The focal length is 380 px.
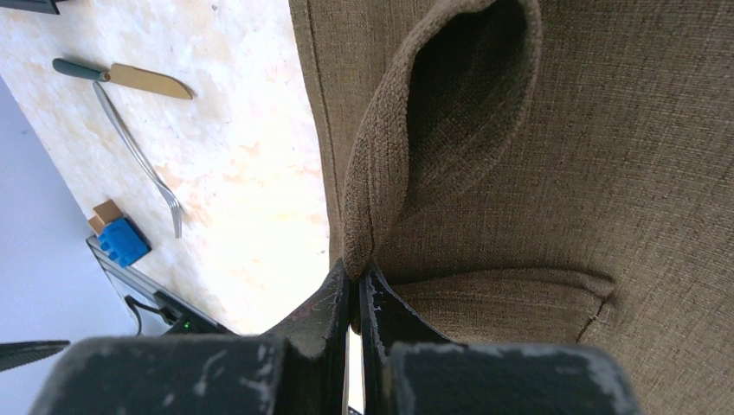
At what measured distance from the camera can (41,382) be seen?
2.256ft

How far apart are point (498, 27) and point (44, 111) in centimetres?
55.9

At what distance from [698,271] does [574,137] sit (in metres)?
0.073

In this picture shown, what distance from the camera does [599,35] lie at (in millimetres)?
126

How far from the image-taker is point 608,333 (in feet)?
0.591

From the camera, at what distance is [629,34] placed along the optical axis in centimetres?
12.3

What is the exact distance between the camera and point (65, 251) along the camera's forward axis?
2.167ft

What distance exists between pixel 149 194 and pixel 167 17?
23.2 centimetres

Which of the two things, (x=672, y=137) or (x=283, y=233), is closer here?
(x=672, y=137)

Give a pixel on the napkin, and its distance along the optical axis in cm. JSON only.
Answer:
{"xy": [554, 173], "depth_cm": 15.6}

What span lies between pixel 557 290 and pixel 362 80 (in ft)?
0.456

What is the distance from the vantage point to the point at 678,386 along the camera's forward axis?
17.2 cm

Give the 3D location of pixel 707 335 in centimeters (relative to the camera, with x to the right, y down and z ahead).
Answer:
(14.3, 5.3, 15.6)

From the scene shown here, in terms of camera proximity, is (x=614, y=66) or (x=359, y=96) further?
(x=359, y=96)

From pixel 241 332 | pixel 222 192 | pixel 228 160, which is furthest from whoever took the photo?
pixel 241 332

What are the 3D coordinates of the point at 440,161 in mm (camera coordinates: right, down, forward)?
(30, -20, 153)

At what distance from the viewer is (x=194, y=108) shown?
283mm

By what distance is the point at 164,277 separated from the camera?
1.787 ft
